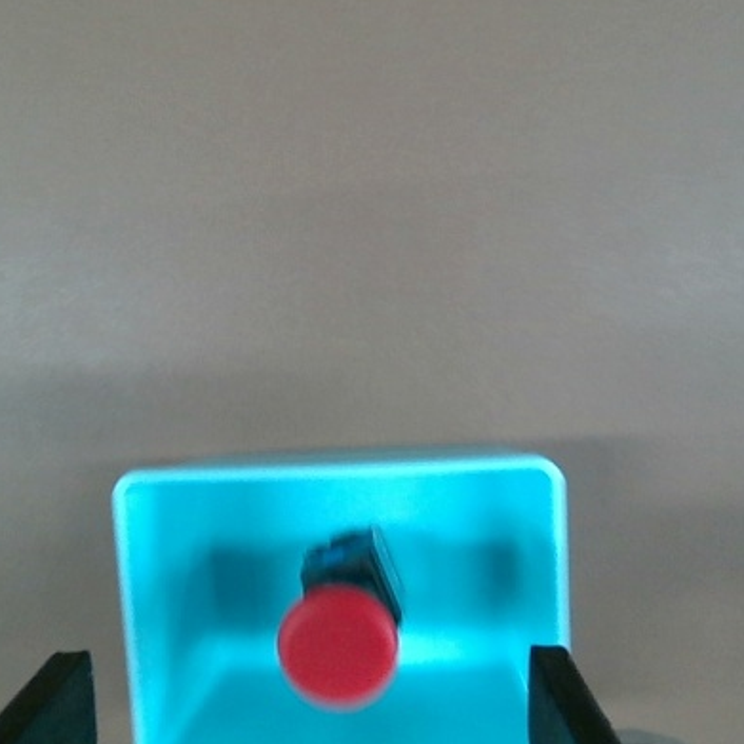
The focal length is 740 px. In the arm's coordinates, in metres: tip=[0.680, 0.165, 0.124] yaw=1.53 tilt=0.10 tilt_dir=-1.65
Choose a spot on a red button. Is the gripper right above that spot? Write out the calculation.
Red button: at (337, 644)
Where the gripper would land: (370, 509)
Offset right in the picture: about -0.004 m
Offset up in the picture: about -0.023 m
Picture right, in the arm's axes = (cos(yaw), sin(yaw)) = (cos(1.53), sin(1.53)) = (0.041, 0.999)
Picture up, in the arm's axes = (-sin(yaw), cos(yaw)) = (-0.999, 0.041)
Move = offset right * picture right + offset up * picture up = -0.004 * (0.041, 0.999) + (-0.023) * (-0.999, 0.041) = (0.023, -0.005) m
Goal = tip + move = (0.680, 0.165) + (0.023, -0.005) = (0.703, 0.160) m
Distance to move = sqrt(0.023^2 + (-0.005)^2) = 0.024 m
Lined up (within 0.02 m)? 0.024 >= 0.02, so no
